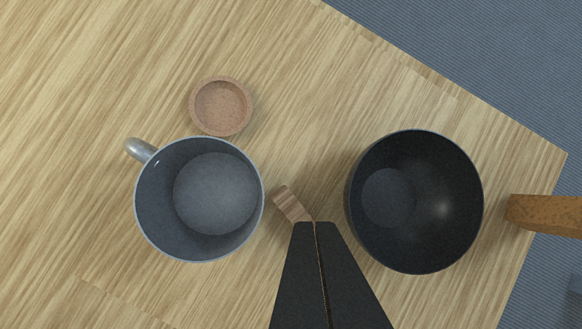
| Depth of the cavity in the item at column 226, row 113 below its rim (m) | 0.007 |
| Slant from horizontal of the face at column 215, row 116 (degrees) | 0 |
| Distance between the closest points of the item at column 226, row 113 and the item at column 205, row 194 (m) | 0.012 |
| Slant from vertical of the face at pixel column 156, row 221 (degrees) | 0 |
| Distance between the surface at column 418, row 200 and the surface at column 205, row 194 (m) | 0.198 |
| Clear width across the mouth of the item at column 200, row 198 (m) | 0.073 |
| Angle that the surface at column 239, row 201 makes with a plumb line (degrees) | 90 |
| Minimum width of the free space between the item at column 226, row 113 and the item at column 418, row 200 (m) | 0.096 |
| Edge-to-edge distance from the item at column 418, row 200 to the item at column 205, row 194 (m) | 0.066 |
